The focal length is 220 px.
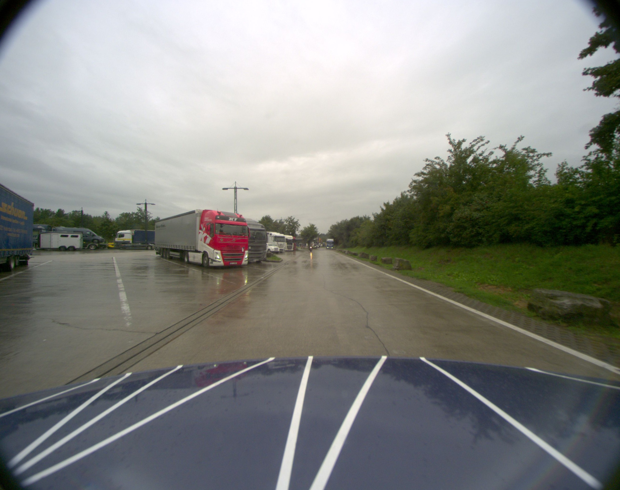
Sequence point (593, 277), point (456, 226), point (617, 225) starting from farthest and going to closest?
point (456, 226), point (617, 225), point (593, 277)

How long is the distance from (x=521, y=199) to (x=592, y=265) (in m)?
4.16

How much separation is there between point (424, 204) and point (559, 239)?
840cm

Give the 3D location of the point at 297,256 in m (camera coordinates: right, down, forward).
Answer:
(-1.86, 1.28, 29.85)

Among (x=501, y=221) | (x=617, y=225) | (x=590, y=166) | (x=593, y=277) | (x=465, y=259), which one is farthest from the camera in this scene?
(x=465, y=259)

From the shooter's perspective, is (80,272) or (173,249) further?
(173,249)

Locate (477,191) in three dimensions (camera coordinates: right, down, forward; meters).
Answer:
(10.99, -3.72, 14.39)

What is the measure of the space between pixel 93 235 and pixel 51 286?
38.0 m

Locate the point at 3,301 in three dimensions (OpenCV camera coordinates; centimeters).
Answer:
(-877, 155, 621)

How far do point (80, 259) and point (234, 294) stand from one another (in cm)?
2057

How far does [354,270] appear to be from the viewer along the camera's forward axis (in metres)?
13.4

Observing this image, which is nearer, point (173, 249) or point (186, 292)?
point (186, 292)

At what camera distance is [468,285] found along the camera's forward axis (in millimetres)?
8451

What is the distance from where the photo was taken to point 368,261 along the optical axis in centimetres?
2074

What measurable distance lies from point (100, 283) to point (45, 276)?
420cm

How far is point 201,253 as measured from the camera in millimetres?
16887

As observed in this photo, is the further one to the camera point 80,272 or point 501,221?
point 80,272

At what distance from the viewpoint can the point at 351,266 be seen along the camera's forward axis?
50.5 feet

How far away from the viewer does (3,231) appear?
31.8ft

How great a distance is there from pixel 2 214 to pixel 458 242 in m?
22.6

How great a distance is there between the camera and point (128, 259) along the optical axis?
20.4 meters

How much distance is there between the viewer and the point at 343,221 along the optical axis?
76983 millimetres

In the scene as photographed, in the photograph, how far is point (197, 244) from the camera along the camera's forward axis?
15169 millimetres
